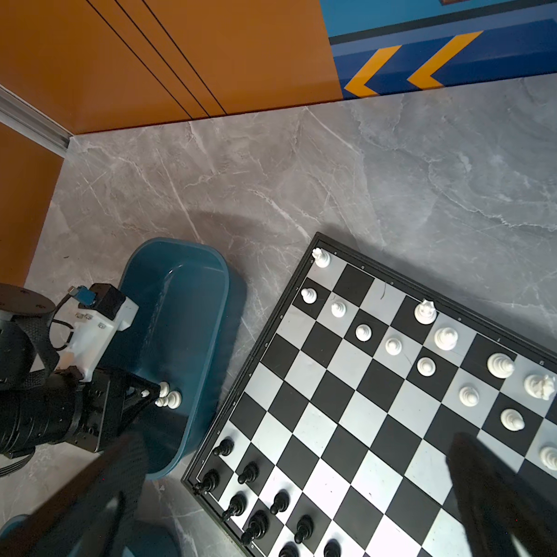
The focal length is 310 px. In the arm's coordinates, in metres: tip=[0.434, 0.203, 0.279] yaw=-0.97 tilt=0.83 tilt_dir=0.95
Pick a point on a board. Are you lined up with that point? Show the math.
Board: at (344, 426)
Spot straight below the gripper: (378, 393)
Gap right in the picture ≈ -0.036 m
Gap up in the picture ≈ -0.030 m
Picture right, in the arm's axes = (cos(yaw), sin(yaw)) = (cos(-0.97), sin(-0.97)) = (0.565, -0.825)
Picture up, in the arm's axes = (-sin(yaw), cos(yaw)) = (0.825, 0.565)
Move = gap right · picture right + gap up · picture up = -0.036 · (0.565, -0.825) + (-0.030) · (0.825, 0.565) = (-0.045, 0.013) m
Goal = tip + move = (0.434, 0.203) + (-0.045, 0.013) = (0.389, 0.216) m
Length of the move = √((-0.045)² + 0.013²) = 0.047 m
Lined up (within 0.02 m)? 0.047 ≥ 0.02, so no
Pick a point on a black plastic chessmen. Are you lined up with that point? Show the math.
Black plastic chessmen: at (257, 525)
Spot straight below the gripper: (378, 393)
Gap right in the picture ≈ -0.128 m
Gap up in the picture ≈ -0.118 m
Picture right, in the arm's axes = (cos(yaw), sin(yaw)) = (cos(-0.97), sin(-0.97)) = (0.565, -0.825)
Picture up, in the arm's axes = (-sin(yaw), cos(yaw)) = (0.825, 0.565)
Move = gap right · picture right + gap up · picture up = -0.128 · (0.565, -0.825) + (-0.118) · (0.825, 0.565) = (-0.170, 0.039) m
Goal = tip + move = (0.434, 0.203) + (-0.170, 0.039) = (0.264, 0.242) m
Length of the move = √((-0.170)² + 0.039²) = 0.174 m
Lined up (within 0.02 m)? 0.174 ≥ 0.02, so no
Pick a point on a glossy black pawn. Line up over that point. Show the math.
Glossy black pawn: at (251, 470)
Spot straight below the gripper: (378, 393)
Gap right in the picture ≈ -0.137 m
Gap up in the picture ≈ -0.074 m
Picture right, in the arm's axes = (cos(yaw), sin(yaw)) = (cos(-0.97), sin(-0.97)) = (0.565, -0.825)
Picture up, in the arm's axes = (-sin(yaw), cos(yaw)) = (0.825, 0.565)
Move = gap right · picture right + gap up · picture up = -0.137 · (0.565, -0.825) + (-0.074) · (0.825, 0.565) = (-0.138, 0.071) m
Goal = tip + move = (0.434, 0.203) + (-0.138, 0.071) = (0.296, 0.274) m
Length of the move = √((-0.138)² + 0.071²) = 0.155 m
Lined up already (within 0.02 m)? 0.155 ≥ 0.02, so no
